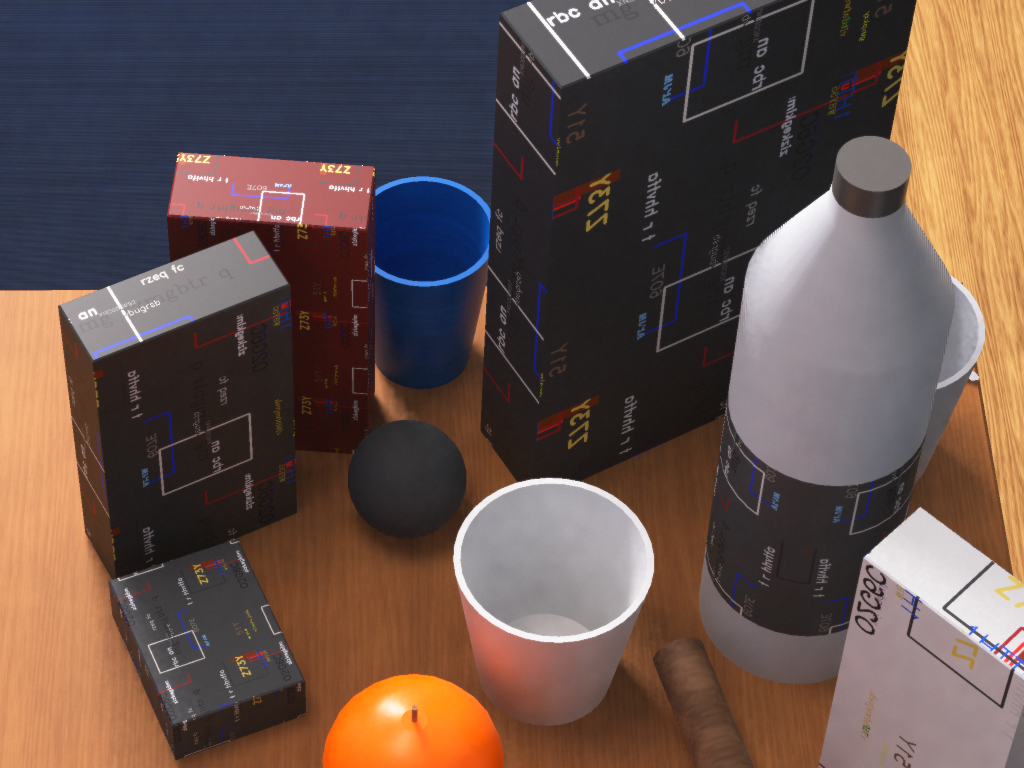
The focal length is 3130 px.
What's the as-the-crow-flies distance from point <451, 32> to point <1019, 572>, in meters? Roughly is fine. 0.9 m
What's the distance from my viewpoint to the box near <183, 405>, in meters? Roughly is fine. 1.4 m
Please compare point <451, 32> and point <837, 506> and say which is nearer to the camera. point <837, 506>
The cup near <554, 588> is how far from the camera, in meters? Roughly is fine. 1.5 m
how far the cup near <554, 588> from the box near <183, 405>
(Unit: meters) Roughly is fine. 0.2 m
